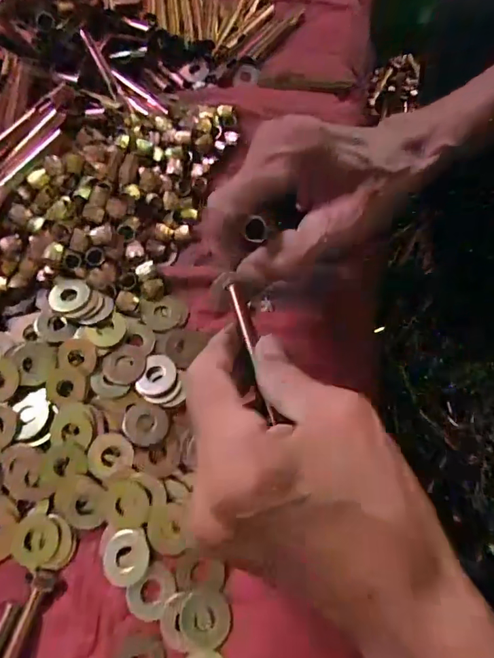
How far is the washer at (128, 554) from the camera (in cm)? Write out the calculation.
Opposite edges: (127, 528), (127, 588)
Real size ~ 3.1 cm
Size in pixels = 588 - 528 = 60 px
Focal length ~ 460 px
Depth = focal length * real size / size in pixels = 460 * 3.1 / 60 = 23.8 cm
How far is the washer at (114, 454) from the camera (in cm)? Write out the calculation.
Opposite edges: (108, 432), (108, 478)
Real size ~ 2.5 cm
Size in pixels = 478 - 432 = 46 px
Depth = focal length * real size / size in pixels = 460 * 2.5 / 46 = 25.0 cm
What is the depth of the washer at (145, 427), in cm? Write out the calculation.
Opposite edges: (122, 424), (169, 424)
Real size ~ 2.7 cm
Size in pixels = 169 - 122 = 47 px
Depth = focal length * real size / size in pixels = 460 * 2.7 / 47 = 26.4 cm
